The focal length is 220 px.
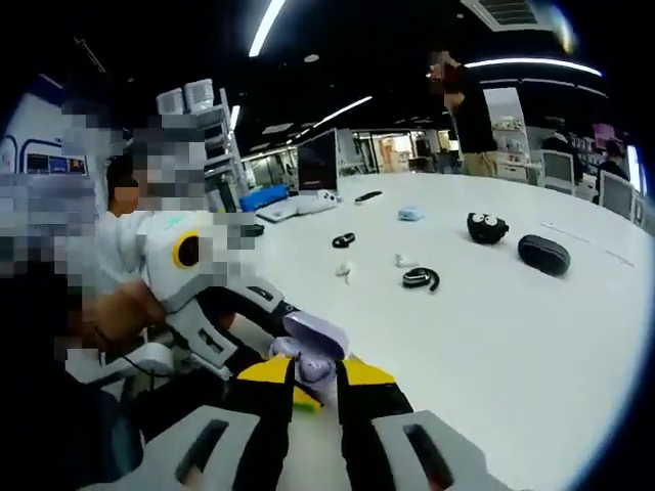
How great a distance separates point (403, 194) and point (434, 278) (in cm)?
51.3

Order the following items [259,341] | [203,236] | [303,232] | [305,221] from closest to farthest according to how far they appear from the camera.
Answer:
[203,236], [259,341], [303,232], [305,221]

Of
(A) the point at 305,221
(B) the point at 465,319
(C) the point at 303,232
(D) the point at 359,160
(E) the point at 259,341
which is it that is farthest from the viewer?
(D) the point at 359,160

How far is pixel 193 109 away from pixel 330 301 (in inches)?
94.30

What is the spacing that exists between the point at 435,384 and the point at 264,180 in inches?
253.85

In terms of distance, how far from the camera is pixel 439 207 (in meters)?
0.46

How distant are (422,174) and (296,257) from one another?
41.71 inches

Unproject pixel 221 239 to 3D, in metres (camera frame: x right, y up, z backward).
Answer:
(-0.077, 0.015, -0.157)

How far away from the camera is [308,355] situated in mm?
122

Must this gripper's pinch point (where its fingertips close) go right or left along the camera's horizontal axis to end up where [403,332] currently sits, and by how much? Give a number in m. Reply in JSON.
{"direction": "right", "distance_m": 0.061}

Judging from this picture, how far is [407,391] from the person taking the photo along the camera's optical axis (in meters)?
0.12

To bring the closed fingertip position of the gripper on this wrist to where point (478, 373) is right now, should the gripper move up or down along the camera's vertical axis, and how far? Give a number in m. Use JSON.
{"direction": "down", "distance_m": 0.027}

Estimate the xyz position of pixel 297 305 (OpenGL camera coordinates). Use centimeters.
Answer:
(-2.5, -5.3, -24.2)

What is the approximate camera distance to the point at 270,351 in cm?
13.0

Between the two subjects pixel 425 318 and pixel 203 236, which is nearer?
pixel 203 236

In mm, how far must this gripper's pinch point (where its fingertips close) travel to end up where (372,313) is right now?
85

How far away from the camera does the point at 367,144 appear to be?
5.27m

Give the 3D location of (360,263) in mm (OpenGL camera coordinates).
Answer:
(58, -6, -300)

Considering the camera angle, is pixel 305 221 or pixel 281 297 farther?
pixel 305 221

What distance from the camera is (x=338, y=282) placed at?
0.27 metres

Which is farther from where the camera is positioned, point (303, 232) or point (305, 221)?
point (305, 221)

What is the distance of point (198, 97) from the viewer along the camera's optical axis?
1486 mm

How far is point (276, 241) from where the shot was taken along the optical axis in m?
0.47

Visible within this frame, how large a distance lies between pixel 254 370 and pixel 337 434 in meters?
0.07

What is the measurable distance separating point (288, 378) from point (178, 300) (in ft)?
0.35

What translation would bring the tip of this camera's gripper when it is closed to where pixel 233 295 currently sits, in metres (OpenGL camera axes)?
(-0.083, 0.025, -0.042)

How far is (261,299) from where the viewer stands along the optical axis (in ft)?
0.54
